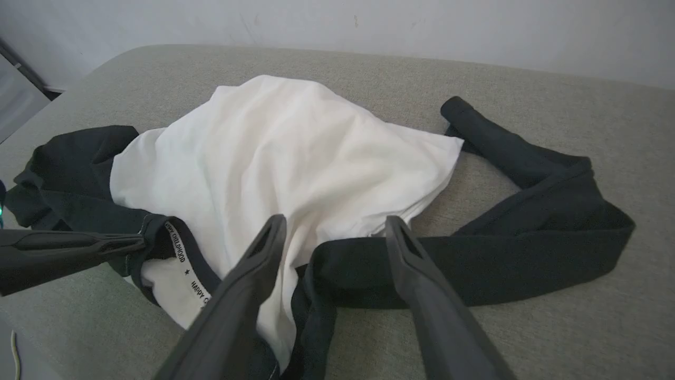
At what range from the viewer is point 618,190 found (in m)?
0.199

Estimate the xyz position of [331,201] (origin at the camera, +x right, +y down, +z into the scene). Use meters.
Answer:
(-0.002, 0.009, 0.191)

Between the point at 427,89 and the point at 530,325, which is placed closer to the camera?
the point at 530,325

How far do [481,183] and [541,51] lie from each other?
349 millimetres

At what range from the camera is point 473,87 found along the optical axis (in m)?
0.300

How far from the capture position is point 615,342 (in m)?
0.147

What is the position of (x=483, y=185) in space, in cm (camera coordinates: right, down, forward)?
(12.3, -0.4, 21.4)

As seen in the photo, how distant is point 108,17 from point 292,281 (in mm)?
1001

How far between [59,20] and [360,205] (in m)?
1.274

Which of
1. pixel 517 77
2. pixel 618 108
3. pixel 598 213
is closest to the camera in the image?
pixel 598 213

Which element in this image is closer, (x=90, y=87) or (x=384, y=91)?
(x=384, y=91)

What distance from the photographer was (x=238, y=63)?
0.402 metres

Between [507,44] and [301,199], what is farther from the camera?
[507,44]

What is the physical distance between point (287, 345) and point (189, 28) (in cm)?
77.5

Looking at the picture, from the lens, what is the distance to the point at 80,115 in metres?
0.372

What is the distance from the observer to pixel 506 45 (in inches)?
16.16

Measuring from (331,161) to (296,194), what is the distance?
0.119 ft

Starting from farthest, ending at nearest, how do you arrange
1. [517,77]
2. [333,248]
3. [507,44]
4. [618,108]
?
[507,44], [517,77], [618,108], [333,248]

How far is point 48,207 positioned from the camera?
0.246 m

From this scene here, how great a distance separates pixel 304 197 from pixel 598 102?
33.6cm

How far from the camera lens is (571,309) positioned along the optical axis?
16.0cm

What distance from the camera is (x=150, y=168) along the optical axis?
0.259 metres

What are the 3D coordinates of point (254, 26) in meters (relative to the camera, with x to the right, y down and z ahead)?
(-0.176, -0.361, 0.565)
